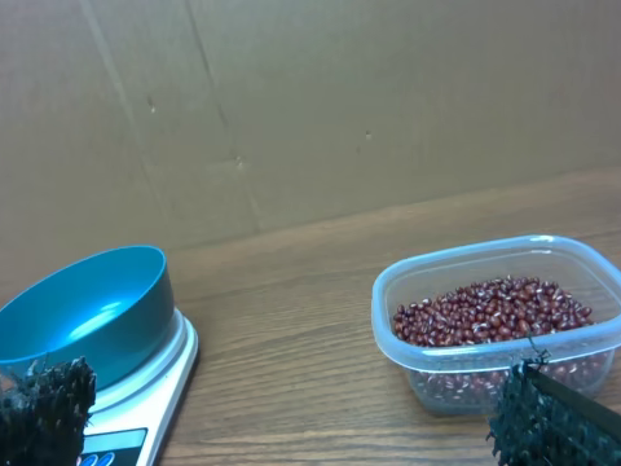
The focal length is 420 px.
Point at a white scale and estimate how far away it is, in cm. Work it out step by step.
Position in the image: (132, 412)
Edges: (117, 382), (177, 405)
Apparent size = sqrt((177 - 117)^2 + (405 - 382)^2) = 64 px
True size: about 5.5 cm
Distance = focal length * true size / apparent size = 420 * 5.5 / 64 = 36.1 cm
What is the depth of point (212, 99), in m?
0.588
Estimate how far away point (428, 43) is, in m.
0.527
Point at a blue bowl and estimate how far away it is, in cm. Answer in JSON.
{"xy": [92, 312], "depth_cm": 44.5}
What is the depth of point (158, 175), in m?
0.644
